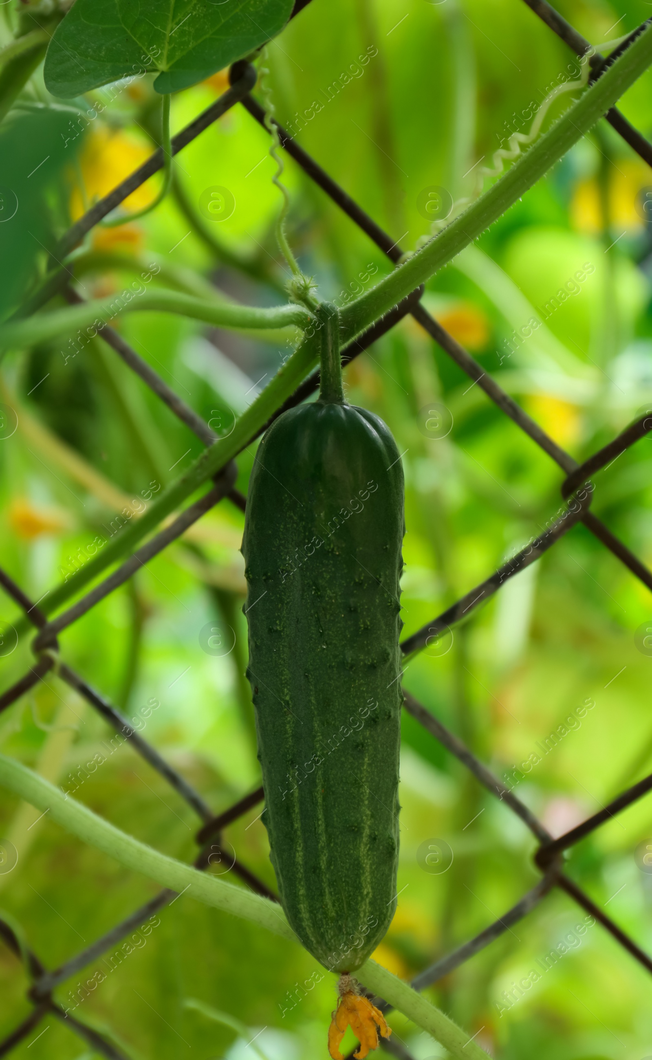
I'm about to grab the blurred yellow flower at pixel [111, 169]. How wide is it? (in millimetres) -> 35 millimetres.
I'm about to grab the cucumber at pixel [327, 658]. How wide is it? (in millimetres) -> 28 millimetres.
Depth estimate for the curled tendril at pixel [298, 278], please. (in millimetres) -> 291 millimetres.
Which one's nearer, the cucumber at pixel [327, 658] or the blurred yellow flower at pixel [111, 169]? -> The cucumber.
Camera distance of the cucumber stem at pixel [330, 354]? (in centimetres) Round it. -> 28 centimetres.
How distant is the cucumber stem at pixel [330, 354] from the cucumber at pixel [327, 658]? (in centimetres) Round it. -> 6 centimetres.
